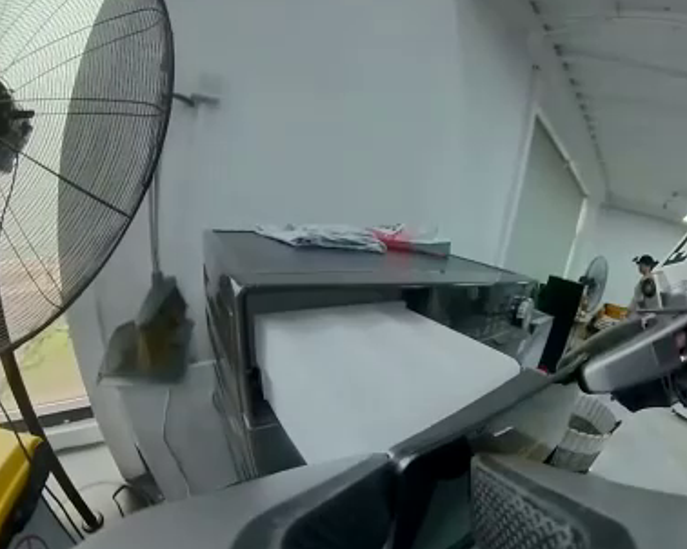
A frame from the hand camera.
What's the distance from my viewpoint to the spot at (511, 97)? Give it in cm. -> It's about 158.7 cm away.
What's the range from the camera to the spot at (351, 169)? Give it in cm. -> Depth: 112.1 cm.
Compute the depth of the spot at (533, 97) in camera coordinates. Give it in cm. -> It's roughly 170.9 cm from the lens.
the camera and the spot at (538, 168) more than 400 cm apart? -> no
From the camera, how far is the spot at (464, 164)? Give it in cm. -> 148.5 cm from the camera.
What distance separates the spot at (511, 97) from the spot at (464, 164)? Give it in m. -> They're about 0.790 m apart.
